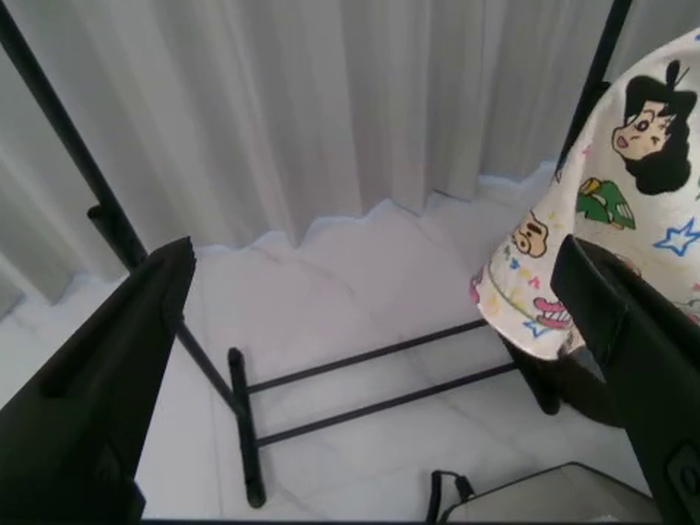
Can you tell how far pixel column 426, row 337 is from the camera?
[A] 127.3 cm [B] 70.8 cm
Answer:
A
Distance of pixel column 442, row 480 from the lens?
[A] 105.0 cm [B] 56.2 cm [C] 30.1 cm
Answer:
A
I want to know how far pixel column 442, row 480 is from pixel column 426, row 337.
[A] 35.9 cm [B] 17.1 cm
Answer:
A
